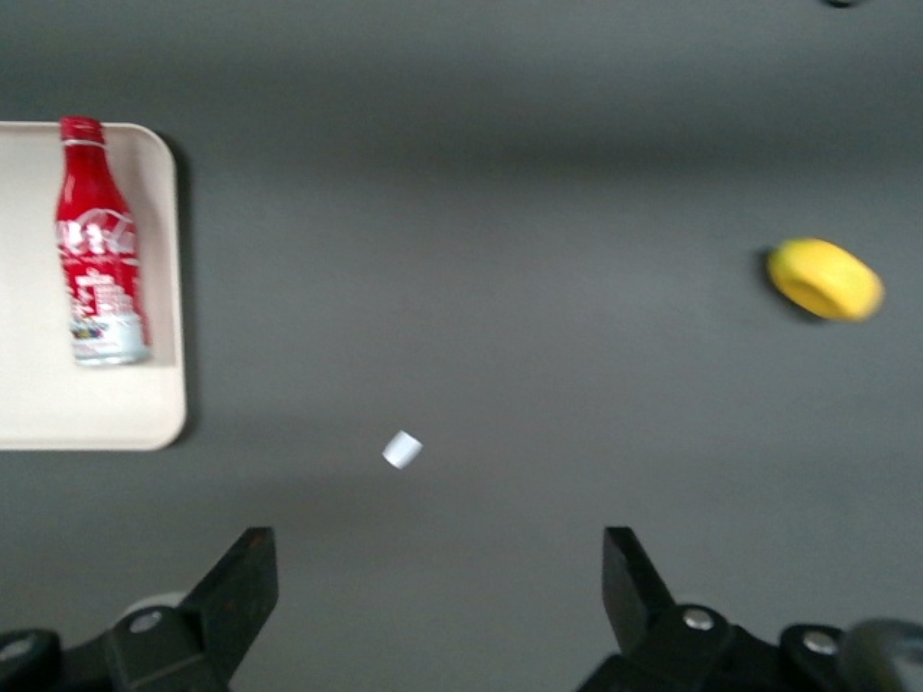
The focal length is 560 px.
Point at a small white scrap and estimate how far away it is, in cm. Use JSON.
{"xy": [401, 450], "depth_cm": 48.3}
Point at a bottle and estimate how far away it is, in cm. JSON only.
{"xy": [95, 244], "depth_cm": 42.0}
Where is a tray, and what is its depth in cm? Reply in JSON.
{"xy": [101, 420], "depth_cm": 47.5}
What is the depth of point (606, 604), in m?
0.134
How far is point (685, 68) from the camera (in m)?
0.461
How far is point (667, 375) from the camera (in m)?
0.484
